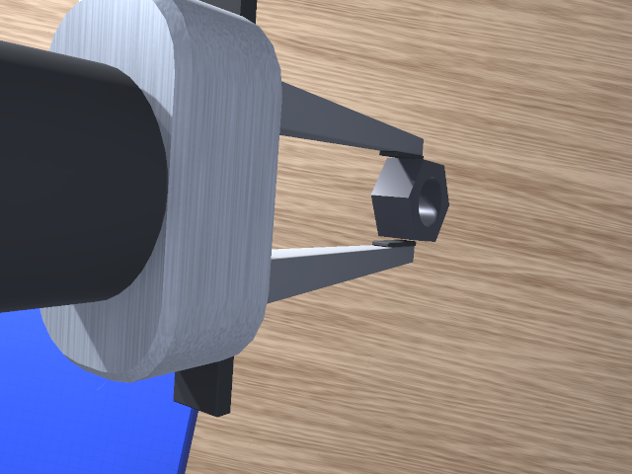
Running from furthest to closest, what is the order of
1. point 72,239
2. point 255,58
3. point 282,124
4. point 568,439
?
point 568,439 > point 282,124 > point 255,58 > point 72,239

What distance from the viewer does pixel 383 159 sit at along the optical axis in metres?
1.195

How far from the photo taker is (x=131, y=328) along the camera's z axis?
0.473 feet

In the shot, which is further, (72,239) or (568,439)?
(568,439)

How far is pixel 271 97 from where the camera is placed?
0.509 ft

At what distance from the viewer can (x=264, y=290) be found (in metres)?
0.161

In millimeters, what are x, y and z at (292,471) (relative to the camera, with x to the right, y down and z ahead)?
(-40, 408, 1151)

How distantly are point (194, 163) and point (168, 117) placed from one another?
11 mm

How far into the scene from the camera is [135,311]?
0.143 metres

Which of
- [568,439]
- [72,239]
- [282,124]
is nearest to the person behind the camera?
[72,239]

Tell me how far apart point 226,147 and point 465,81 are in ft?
3.712

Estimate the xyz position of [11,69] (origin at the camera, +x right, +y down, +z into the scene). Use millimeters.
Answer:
(-52, -29, 113)

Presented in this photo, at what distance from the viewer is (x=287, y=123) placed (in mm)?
187

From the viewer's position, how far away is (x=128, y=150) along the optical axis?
125 millimetres

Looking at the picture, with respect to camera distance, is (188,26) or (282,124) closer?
(188,26)

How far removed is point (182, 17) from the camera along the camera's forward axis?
0.447 feet

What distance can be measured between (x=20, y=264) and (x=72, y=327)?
48mm

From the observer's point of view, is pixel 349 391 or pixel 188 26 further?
pixel 349 391

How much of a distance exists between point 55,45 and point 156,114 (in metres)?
0.041

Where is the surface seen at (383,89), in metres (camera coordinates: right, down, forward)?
(0.123, -0.269, 1.205)

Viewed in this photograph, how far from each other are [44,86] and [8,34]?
1.268 metres

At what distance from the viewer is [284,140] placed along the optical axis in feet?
3.933
